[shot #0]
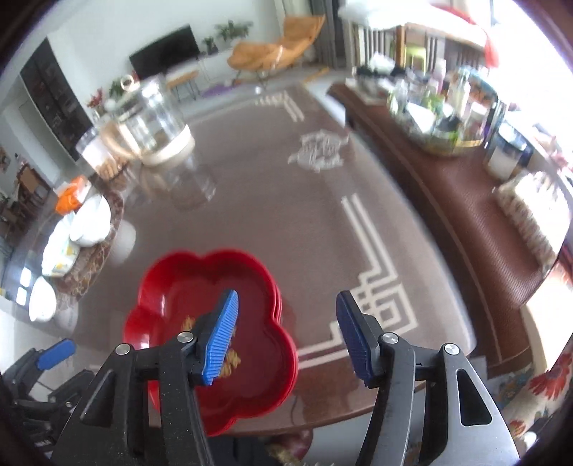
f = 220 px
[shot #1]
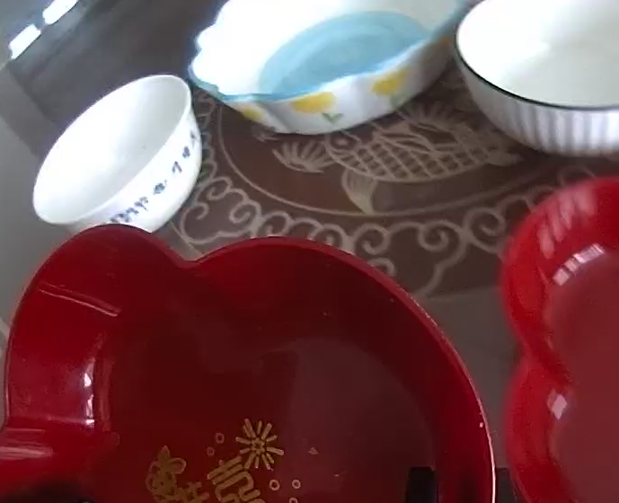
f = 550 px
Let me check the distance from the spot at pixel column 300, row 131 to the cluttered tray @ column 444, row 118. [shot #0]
362 mm.
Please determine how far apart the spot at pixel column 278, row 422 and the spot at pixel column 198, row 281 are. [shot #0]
175 mm.
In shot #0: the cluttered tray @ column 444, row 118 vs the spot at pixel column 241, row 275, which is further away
The cluttered tray @ column 444, row 118.
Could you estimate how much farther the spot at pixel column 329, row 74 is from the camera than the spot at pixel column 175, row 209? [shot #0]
1425 mm.
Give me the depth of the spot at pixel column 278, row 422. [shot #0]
162 mm.
